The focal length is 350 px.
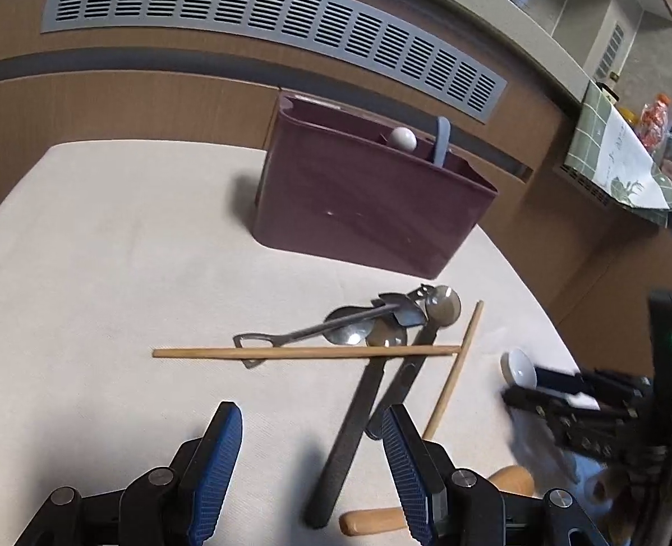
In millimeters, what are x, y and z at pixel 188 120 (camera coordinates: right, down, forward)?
(-168, -185, 353)

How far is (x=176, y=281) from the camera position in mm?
207

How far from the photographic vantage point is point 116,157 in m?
0.298

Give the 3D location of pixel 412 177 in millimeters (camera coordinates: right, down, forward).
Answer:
(56, -70, 241)

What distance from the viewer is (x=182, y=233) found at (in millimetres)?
244

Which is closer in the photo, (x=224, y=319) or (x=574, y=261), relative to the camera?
(x=224, y=319)

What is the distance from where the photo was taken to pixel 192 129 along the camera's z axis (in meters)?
0.362

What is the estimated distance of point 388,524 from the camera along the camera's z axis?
133 mm

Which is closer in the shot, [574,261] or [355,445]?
[355,445]

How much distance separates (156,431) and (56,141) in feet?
1.280

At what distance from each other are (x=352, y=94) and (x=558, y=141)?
1.267 feet

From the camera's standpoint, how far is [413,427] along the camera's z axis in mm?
98

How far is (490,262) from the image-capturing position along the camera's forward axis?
16.25 inches

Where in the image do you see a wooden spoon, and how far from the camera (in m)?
(379, 520), 0.133 m

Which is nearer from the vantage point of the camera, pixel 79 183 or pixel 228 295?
pixel 228 295

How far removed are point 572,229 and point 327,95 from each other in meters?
0.622

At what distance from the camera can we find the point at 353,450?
0.529 ft

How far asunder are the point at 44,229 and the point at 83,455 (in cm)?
18.4
